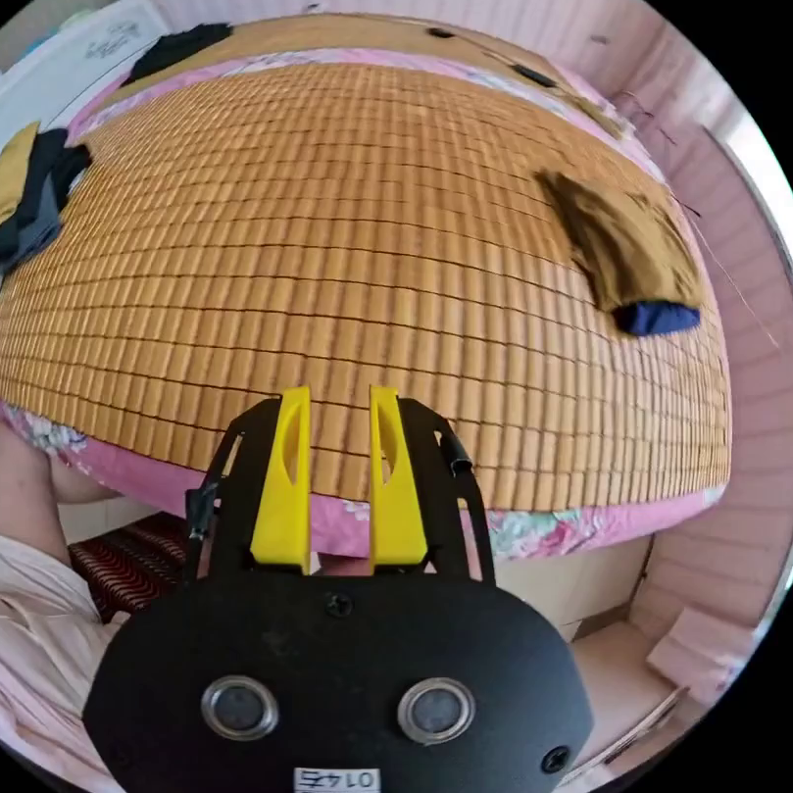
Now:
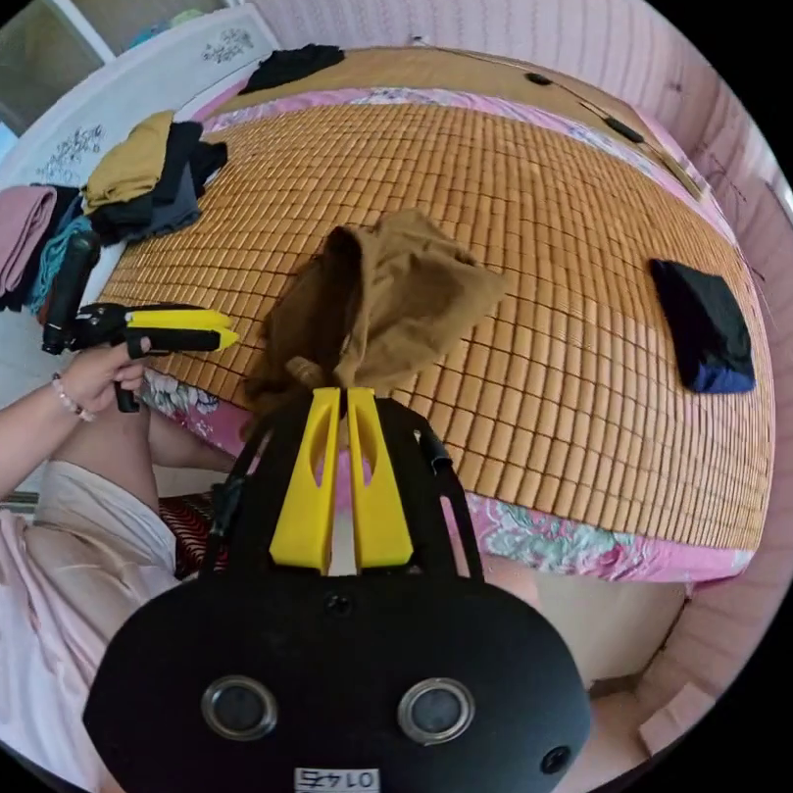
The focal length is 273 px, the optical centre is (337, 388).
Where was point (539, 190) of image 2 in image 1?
[425, 132]
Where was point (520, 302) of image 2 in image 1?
[398, 259]
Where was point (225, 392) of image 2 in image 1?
[88, 427]
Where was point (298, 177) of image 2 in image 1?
[154, 163]
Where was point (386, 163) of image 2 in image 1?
[248, 129]
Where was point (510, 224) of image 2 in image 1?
[386, 172]
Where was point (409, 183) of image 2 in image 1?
[270, 146]
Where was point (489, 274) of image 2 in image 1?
[357, 231]
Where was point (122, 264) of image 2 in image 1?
[0, 298]
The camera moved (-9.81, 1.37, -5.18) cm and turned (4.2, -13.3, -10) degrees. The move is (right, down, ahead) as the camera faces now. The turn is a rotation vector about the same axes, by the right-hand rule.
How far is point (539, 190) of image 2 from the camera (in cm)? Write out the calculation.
Same point in image 1: (425, 132)
Lens distortion: too large to triangulate
Estimated depth ≈ 35.6 cm
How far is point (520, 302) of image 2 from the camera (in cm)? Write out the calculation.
Same point in image 1: (398, 259)
Lens distortion: too large to triangulate
Estimated depth ≈ 32.2 cm
